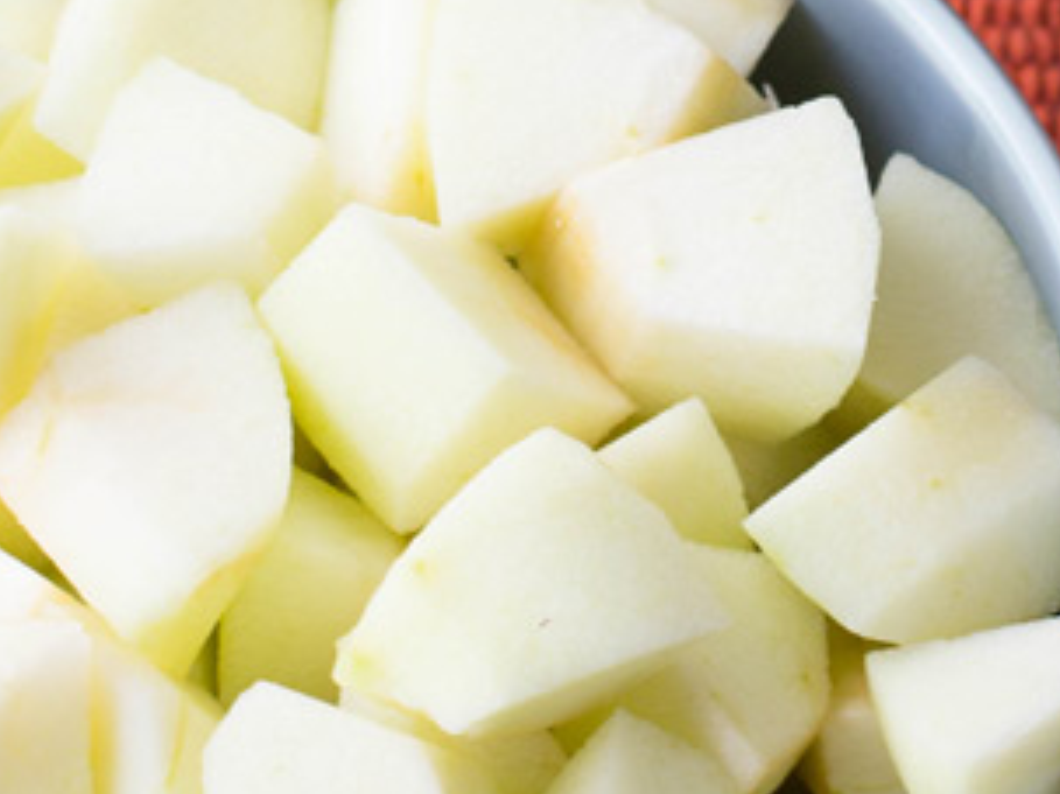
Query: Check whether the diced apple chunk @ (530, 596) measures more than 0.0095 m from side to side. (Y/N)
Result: Y.
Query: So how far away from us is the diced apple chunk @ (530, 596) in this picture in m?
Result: Approximately 0.40 m.
